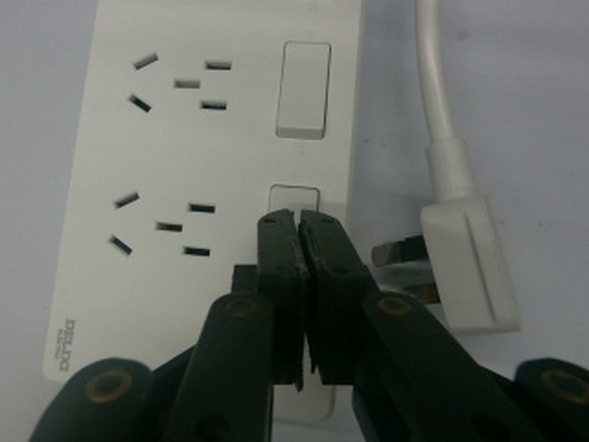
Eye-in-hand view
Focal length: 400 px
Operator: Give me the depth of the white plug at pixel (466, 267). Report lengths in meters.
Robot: Around 0.103 m.
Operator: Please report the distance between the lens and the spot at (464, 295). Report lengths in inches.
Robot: Roughly 4.1 in from the viewpoint.
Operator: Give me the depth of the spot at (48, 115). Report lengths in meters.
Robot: I'd estimate 0.147 m.
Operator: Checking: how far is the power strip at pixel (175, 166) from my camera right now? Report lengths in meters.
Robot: That's 0.117 m.
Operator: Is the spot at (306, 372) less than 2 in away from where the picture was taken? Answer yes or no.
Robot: No
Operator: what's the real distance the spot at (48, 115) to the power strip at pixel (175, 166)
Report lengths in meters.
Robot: It's about 0.071 m.
